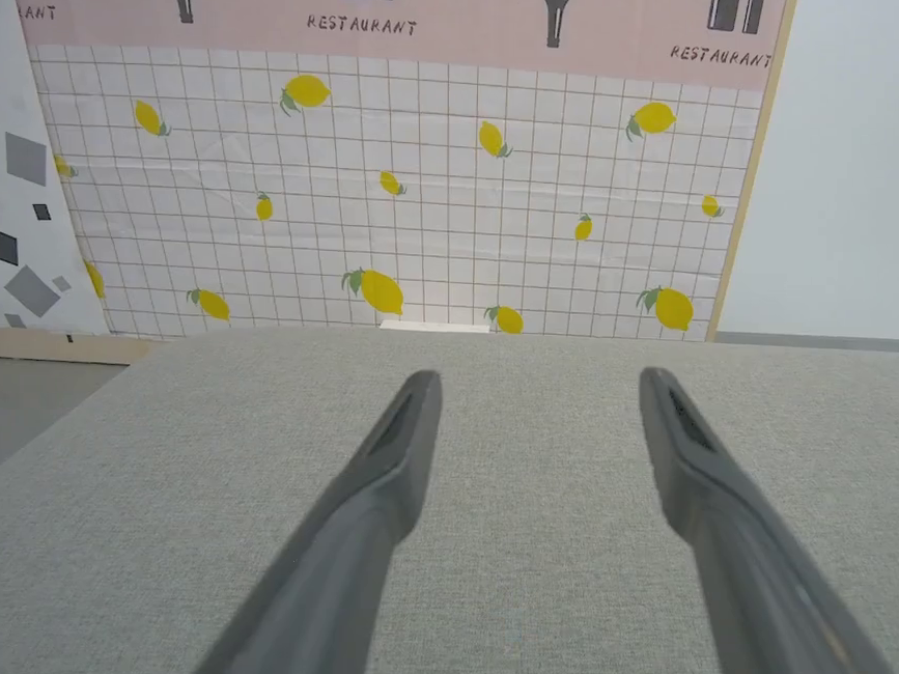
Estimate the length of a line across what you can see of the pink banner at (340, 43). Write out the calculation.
Physical size ≈ 123.0 cm
Opposite edges: (30, 43), (774, 43)
Apparent size = 774 - 30 = 744 px
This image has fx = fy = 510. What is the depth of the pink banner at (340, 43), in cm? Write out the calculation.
Distance = focal length × physical size / apparent size = 510 × 123.0 / 744 = 84.3 cm
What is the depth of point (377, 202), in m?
0.93
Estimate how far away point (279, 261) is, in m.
0.97
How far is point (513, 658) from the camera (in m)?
0.22
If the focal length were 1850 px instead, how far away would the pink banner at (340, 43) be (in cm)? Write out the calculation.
Distance = focal length × physical size / apparent size = 1850 × 123.0 / 744 = 305.8 cm
